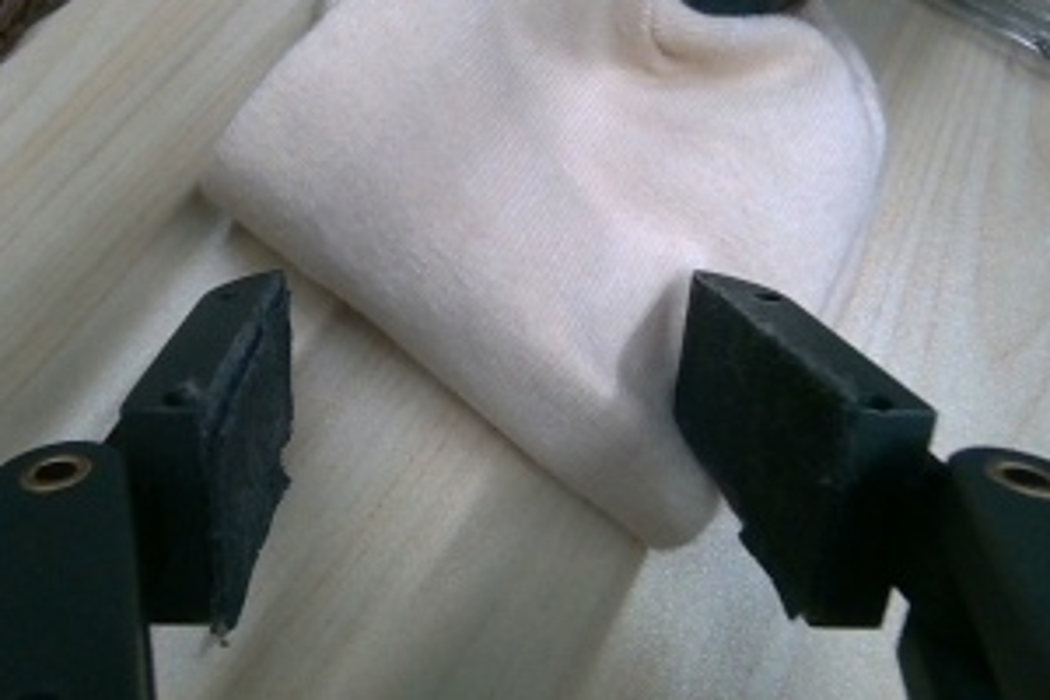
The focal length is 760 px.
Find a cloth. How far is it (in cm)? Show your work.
Location: (526, 141)
Endpoints: (312, 30), (737, 274)
Size in pixels = sqrt((737 - 312)^2 + (274 - 30)^2) = 490 px
Physical size: about 6.1 cm
Distance = focal length * physical size / size in pixels = 760 * 6.1 / 490 = 9.5 cm
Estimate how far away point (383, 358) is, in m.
0.114
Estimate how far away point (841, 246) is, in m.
0.102
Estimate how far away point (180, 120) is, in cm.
12.8
